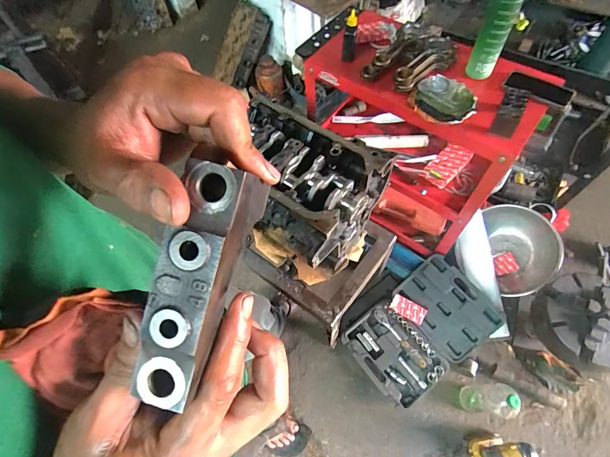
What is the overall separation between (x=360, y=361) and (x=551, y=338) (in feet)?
2.08

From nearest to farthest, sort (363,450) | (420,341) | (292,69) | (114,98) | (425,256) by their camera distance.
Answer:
1. (114,98)
2. (363,450)
3. (420,341)
4. (425,256)
5. (292,69)

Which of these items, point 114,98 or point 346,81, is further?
point 346,81

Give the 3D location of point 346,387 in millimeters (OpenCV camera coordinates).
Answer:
(152, 576, 1226)

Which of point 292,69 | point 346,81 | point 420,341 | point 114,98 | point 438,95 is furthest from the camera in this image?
point 292,69

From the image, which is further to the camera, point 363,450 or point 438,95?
point 363,450

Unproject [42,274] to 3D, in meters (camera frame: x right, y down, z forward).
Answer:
(-0.162, 0.029, 0.209)

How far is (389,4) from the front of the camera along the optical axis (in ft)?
5.71

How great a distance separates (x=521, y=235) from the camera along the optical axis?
137.0 cm

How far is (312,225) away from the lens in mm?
825

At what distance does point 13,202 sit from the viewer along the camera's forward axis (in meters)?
0.20

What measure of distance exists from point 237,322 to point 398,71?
0.91 meters

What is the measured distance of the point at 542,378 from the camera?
1.21 metres

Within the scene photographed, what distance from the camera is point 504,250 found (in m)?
1.41

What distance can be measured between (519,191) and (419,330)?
78.3 cm

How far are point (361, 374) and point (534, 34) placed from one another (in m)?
1.31

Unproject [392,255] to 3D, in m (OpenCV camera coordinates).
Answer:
(0.370, 0.114, 1.421)

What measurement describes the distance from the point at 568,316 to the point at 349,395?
2.523ft

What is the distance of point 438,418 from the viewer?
119.0 cm

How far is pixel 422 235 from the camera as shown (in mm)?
1420

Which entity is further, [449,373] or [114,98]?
[449,373]

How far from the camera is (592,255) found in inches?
54.48

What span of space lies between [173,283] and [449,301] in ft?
4.25
